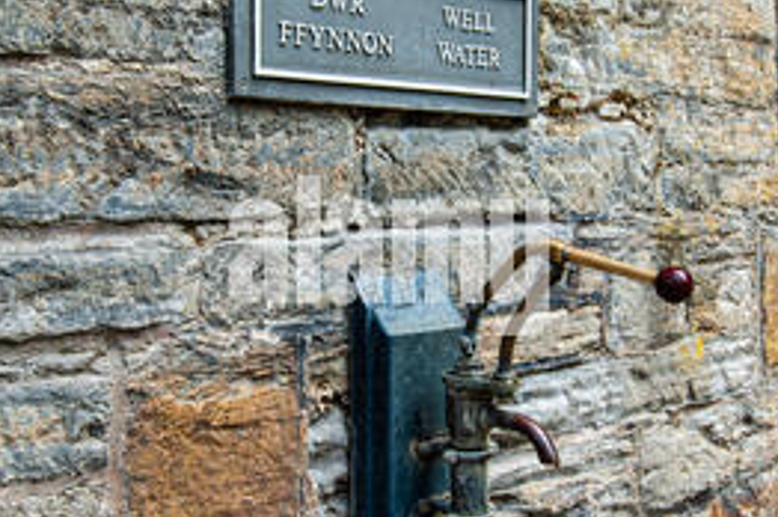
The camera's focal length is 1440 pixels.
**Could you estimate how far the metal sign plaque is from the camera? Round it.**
I'd estimate 176 centimetres.

